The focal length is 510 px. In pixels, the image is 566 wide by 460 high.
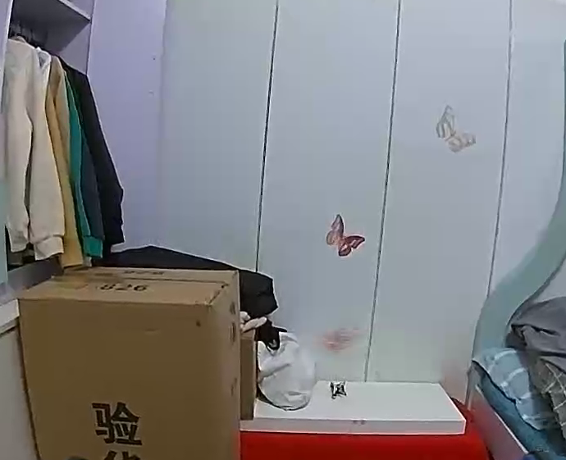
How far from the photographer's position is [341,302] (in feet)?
5.438

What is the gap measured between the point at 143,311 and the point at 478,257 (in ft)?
3.811

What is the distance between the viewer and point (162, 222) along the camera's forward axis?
1.645 metres

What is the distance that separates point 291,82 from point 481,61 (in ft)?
2.123

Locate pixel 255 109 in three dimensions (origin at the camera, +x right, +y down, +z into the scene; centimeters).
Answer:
(-9.0, -39.6, 161.7)

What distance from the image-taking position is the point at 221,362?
3.261 ft

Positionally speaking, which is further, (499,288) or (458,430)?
(499,288)

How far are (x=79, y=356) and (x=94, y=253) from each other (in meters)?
0.333

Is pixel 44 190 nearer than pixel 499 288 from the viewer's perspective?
Yes

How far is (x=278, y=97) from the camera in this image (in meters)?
1.612

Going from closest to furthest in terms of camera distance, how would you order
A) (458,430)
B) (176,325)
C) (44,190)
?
1. (176,325)
2. (44,190)
3. (458,430)

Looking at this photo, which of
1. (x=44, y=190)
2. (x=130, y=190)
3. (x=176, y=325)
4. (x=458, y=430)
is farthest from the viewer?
(x=130, y=190)

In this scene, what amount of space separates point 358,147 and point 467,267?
547 mm

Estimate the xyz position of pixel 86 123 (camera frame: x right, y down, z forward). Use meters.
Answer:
(-0.565, -0.324, 1.369)

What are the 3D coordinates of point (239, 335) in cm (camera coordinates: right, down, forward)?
(-11.1, 26.4, 124.4)

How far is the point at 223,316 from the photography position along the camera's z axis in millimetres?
1042

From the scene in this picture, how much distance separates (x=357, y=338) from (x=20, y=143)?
1204 mm

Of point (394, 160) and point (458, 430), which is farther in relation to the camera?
point (394, 160)

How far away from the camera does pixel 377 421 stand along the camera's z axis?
136.7 cm

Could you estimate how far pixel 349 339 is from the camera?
1.665 m

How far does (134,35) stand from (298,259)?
0.929 meters

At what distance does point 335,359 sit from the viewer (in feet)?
5.487

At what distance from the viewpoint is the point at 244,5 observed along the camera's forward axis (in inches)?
62.59
